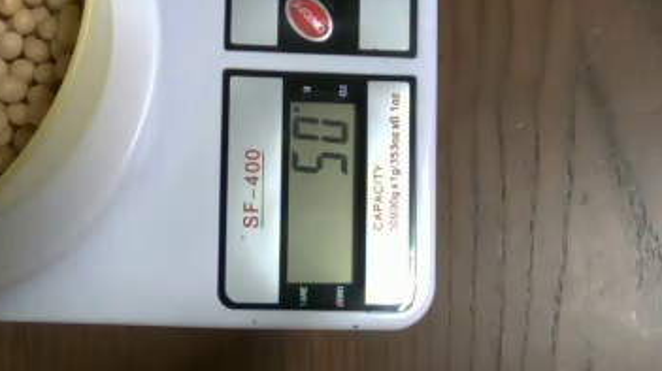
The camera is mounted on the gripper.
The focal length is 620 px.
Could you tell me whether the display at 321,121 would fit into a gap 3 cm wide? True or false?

True.

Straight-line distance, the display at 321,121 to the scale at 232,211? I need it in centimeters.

Close to 3.6 cm.

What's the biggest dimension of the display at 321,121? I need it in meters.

It measures roughly 0.051 m.

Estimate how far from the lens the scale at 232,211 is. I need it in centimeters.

17.4 cm.

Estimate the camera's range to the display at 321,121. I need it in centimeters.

It's roughly 17.6 cm from the lens.

